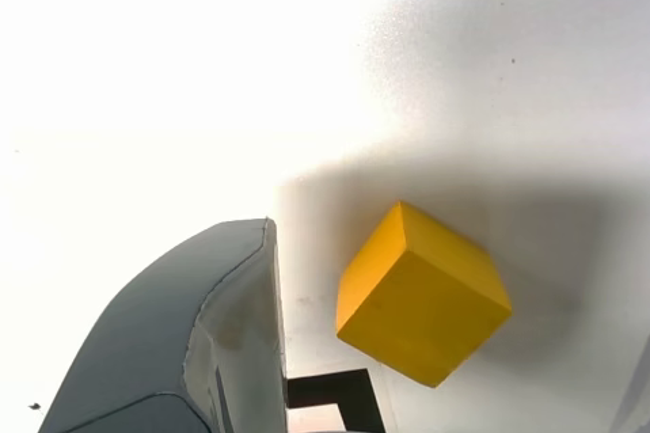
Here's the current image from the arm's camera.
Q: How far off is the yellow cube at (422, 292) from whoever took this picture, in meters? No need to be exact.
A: 0.16 m
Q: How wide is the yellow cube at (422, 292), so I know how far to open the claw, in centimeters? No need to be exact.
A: 5 cm
